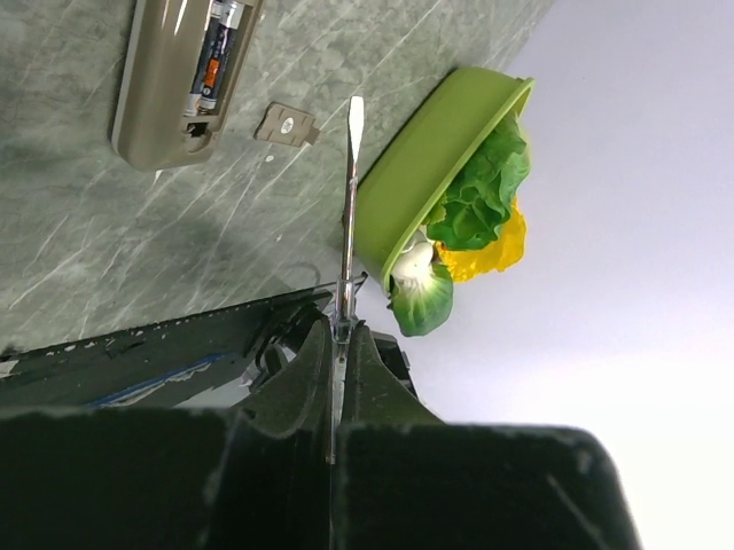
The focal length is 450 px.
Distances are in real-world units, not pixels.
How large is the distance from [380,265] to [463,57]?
9.82 inches

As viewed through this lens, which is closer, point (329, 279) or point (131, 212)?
point (131, 212)

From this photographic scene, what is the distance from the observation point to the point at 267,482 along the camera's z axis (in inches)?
1.95

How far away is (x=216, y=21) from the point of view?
15.6 cm

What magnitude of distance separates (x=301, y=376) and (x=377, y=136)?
14.51 inches

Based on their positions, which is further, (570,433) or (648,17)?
(648,17)

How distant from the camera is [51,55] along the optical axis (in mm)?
139

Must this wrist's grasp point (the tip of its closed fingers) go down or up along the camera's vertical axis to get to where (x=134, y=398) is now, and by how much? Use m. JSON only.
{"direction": "down", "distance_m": 0.074}

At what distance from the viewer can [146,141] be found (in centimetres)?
16.7

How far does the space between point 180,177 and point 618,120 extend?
73.4 centimetres

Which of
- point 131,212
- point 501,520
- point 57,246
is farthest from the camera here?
point 131,212

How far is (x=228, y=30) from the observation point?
16.4 centimetres

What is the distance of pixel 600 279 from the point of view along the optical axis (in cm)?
74.5

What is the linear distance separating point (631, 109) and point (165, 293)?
756 millimetres

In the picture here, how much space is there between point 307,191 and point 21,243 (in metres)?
0.226

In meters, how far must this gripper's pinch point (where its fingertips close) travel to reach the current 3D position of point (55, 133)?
0.125

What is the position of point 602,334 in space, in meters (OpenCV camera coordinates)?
(0.399, 0.095, 0.751)

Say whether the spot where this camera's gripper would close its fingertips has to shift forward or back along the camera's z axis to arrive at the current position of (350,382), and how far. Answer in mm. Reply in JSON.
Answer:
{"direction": "back", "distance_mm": 57}

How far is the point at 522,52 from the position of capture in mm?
741

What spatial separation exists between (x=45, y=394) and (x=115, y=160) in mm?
149

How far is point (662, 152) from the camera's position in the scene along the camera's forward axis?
708 millimetres

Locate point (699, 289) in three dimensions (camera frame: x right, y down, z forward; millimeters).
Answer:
(531, 18, 707)

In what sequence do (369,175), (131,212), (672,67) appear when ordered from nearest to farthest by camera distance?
(131,212)
(369,175)
(672,67)

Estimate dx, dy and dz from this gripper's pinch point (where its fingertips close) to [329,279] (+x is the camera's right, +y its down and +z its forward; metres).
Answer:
(-0.044, -0.016, 0.484)

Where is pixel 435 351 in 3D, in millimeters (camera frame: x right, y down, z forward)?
(129, 136, 831)

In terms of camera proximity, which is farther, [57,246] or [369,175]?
[369,175]

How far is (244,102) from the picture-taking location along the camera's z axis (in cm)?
23.2
